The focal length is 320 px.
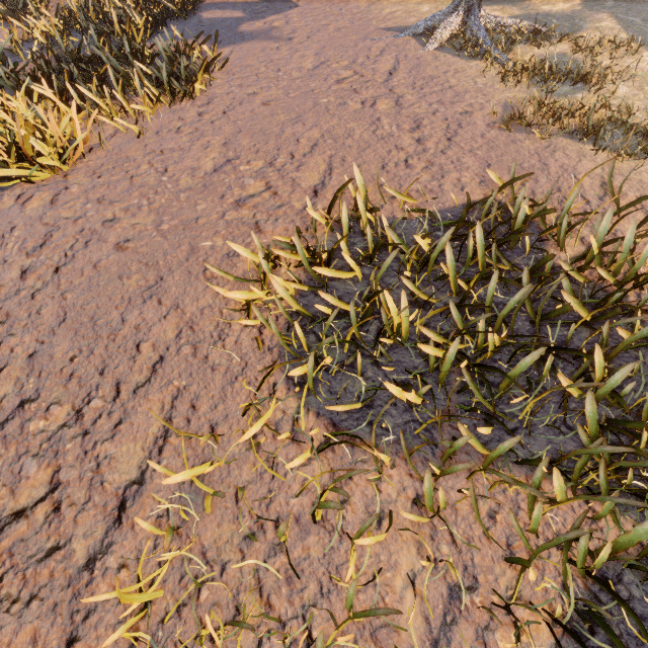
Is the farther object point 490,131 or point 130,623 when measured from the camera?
point 490,131

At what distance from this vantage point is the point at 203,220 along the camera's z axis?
17.4 feet

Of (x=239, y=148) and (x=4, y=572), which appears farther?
(x=239, y=148)

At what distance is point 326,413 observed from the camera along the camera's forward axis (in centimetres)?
345

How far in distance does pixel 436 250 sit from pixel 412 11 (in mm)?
11291

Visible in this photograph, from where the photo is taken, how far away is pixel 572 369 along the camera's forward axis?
3.53 meters

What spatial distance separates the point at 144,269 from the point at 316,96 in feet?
19.6

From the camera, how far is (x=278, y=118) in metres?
7.14

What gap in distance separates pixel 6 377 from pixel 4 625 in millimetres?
2711

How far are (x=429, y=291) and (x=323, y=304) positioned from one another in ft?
4.65

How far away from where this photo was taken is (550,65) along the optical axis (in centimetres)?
754

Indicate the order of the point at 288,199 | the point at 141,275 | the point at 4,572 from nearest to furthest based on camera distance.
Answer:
the point at 4,572, the point at 141,275, the point at 288,199

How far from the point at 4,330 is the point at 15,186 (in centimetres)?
339

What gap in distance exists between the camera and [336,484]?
10.1 ft

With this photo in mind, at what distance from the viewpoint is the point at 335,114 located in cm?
710

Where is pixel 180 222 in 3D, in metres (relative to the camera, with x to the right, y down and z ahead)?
(-2.34, -1.66, 5.29)

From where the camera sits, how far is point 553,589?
8.46 feet

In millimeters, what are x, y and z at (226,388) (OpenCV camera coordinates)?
(-1104, 727, 3662)

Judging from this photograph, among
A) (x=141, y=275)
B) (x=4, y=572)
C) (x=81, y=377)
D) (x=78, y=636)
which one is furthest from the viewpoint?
(x=141, y=275)

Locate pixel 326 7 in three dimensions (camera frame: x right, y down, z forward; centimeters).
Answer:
(9, -1118, 1145)

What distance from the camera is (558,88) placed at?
6949mm

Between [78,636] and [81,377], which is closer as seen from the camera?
[78,636]

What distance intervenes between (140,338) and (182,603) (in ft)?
9.31
